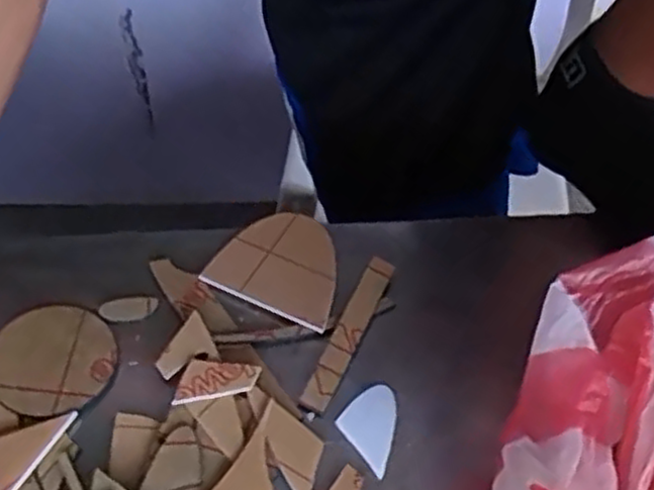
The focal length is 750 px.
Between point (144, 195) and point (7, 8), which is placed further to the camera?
point (144, 195)

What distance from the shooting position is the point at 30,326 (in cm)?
42.8

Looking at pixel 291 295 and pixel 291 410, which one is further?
pixel 291 295

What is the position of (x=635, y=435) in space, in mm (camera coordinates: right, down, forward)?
(141, 88, 349)

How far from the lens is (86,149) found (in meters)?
1.32

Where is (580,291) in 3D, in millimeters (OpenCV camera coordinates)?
(127, 24, 384)

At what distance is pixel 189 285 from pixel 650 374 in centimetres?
25.8

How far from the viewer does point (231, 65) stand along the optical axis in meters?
1.27

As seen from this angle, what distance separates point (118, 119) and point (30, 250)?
2.918ft

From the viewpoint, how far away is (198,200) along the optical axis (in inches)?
56.90

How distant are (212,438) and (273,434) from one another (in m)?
0.03

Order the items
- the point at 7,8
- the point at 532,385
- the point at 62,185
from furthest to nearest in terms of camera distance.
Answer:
the point at 62,185
the point at 532,385
the point at 7,8

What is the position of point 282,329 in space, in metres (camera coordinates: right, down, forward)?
(-0.026, 0.050, 0.438)

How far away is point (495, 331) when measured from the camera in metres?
0.51

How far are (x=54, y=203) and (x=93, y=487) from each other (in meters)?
1.08

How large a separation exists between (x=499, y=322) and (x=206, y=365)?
208mm

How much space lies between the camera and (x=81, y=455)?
0.39 meters

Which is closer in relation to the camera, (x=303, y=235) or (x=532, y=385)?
(x=532, y=385)

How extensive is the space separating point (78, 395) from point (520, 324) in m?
0.29

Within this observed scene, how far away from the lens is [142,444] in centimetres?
38.8

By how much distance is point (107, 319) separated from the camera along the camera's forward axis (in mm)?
438

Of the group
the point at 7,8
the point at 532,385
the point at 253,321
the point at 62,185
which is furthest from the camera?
the point at 62,185

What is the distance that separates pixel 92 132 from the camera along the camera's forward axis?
130.1cm
